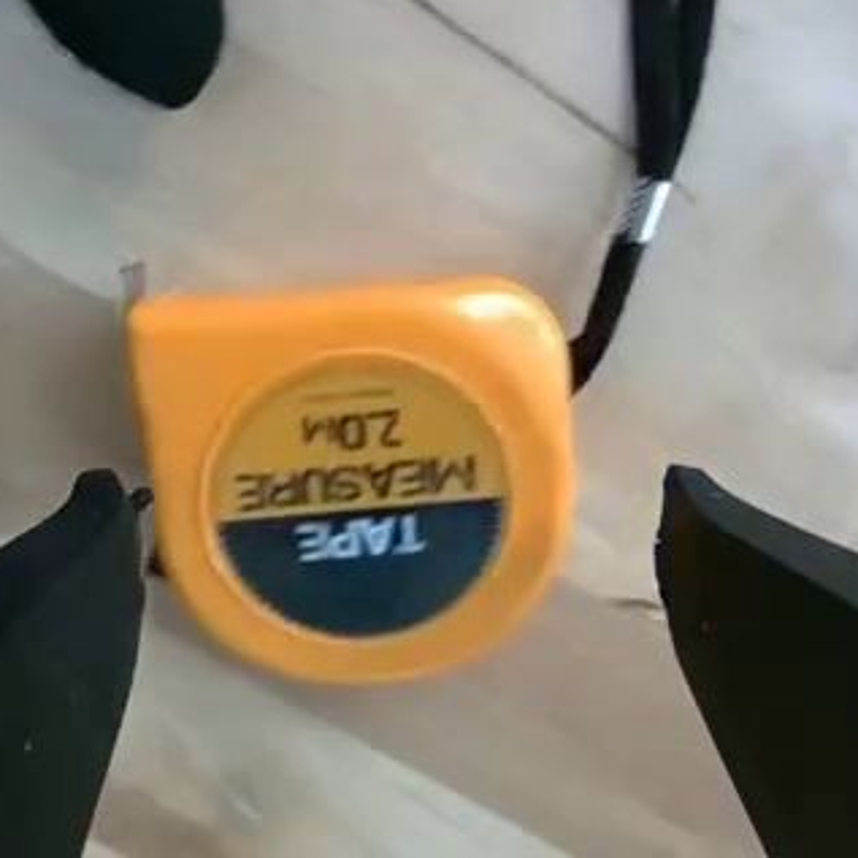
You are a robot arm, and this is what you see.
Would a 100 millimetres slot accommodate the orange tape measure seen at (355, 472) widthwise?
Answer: yes
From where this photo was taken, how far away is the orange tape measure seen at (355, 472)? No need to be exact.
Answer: approx. 13 centimetres
